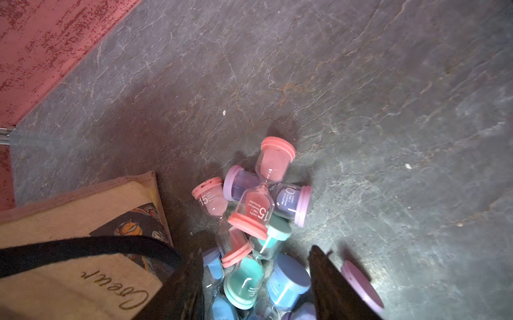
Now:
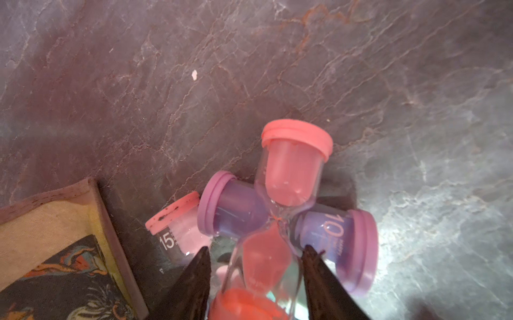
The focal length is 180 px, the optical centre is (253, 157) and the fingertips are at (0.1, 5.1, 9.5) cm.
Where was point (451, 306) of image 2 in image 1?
[360, 244]
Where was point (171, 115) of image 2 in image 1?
[208, 134]
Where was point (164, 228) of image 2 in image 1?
[203, 192]
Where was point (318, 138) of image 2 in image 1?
[288, 147]
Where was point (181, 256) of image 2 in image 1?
[210, 210]
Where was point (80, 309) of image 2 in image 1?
[156, 231]
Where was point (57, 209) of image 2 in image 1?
[137, 185]
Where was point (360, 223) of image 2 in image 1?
[303, 189]
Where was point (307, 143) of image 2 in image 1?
[283, 149]
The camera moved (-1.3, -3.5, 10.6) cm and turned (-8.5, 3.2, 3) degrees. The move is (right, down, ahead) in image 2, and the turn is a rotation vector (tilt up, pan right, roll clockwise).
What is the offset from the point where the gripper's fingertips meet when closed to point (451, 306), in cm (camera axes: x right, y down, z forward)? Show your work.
In image 1: (360, 244)
Lens distortion: small
Corrected for the turn = (360, 244) rotated by (8.5, -3.2, -3) degrees = (345, 206)
Parallax in x = 345 - 451 = -106 px
Pixels from centre = 345 - 253 = 92 px
Depth = (focal length * move right - pixels from centre * move ahead) / parallax = (180 * (-1.3) - 92 * 10.6) / (-106) = (-234 - 975.2) / (-106) = -1209.2 / (-106) = 11.4 cm
Right of the camera ≈ 12.6 cm
Down from the camera ≈ 8.8 cm
Offset = (right, down, depth) - fingertips = (12.6, 8.8, 11.4) - (0.1, 5.1, 9.5) = (12.5, 3.7, 1.9) cm
If I closed now, would that point be between the fingertips? no
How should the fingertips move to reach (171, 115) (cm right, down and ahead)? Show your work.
In image 1: (208, 134)
Lens distortion: small
Corrected for the turn = (208, 134) rotated by (8.5, -3.2, -3) degrees = (194, 108)
Parallax in x = 194 - 171 = 23 px
Pixels from centre = 194 - 253 = -59 px
Depth = (focal length * move right - pixels from centre * move ahead) / parallax = (180 * (-1.3) - (-59) * 10.6) / 23 = (-234 - (-625.4)) / 23 = 391.4 / 23 = 17.0 cm
Right of the camera ≈ -7.7 cm
Down from the camera ≈ -3.7 cm
Offset = (right, down, depth) - fingertips = (-7.7, -3.7, 17.0) - (0.1, 5.1, 9.5) = (-7.8, -8.8, 7.5) cm
If I closed now, would that point be between the fingertips? no
